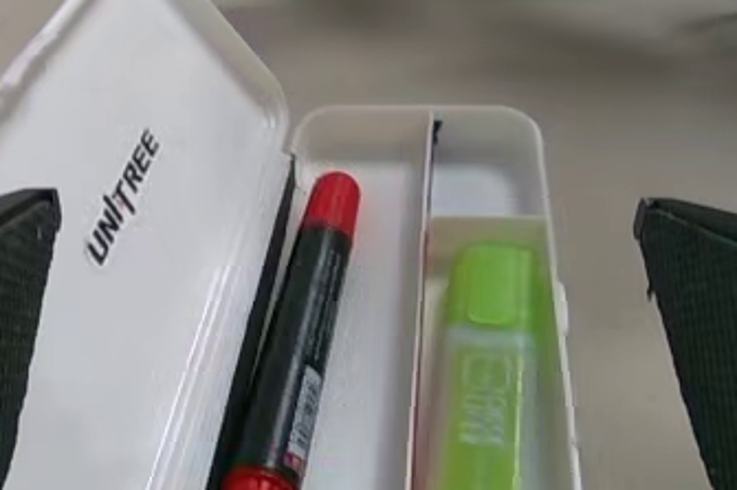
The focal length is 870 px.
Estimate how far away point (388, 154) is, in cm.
30.8
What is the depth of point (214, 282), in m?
0.254
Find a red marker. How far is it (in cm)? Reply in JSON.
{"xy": [260, 484], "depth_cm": 19.6}
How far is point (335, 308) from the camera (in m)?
0.249
